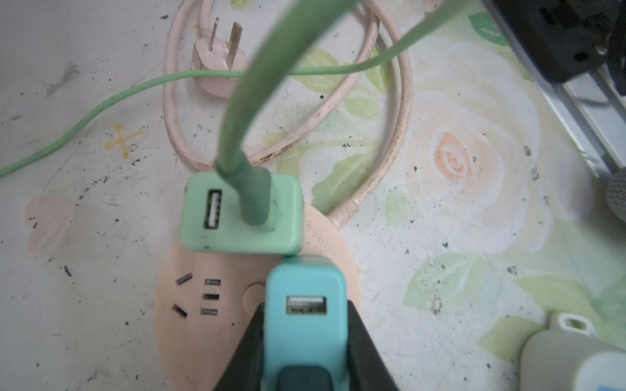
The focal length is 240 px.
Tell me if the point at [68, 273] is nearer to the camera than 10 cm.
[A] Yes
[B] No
B
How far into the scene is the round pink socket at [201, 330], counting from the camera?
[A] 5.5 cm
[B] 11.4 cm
B
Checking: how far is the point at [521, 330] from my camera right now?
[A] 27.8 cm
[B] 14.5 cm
B
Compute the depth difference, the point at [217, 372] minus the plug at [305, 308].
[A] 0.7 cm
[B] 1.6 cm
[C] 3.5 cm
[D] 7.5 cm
C
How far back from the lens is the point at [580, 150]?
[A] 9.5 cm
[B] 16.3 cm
B
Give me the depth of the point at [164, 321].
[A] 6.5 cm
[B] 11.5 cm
B
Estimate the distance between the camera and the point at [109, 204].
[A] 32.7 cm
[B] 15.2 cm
B
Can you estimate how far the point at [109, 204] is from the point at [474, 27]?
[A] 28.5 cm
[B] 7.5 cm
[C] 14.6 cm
A
